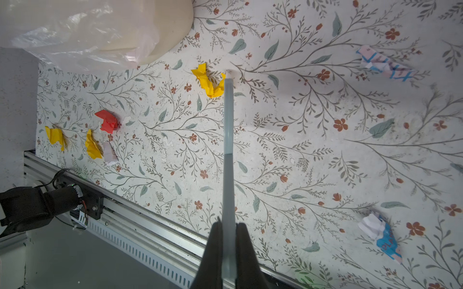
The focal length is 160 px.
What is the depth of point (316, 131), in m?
0.255
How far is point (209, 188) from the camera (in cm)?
32.6
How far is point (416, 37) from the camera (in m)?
0.211
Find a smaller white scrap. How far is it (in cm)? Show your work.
Pixel: (110, 157)
Endpoints: (104, 142), (112, 164)
Apparent size = √((112 - 104)² + (164 - 142)²) = 23 px
Actual size ≈ 5.8 cm
Distance = focal length × actual size / apparent size = 160 × 5.8 / 23 = 40.3 cm
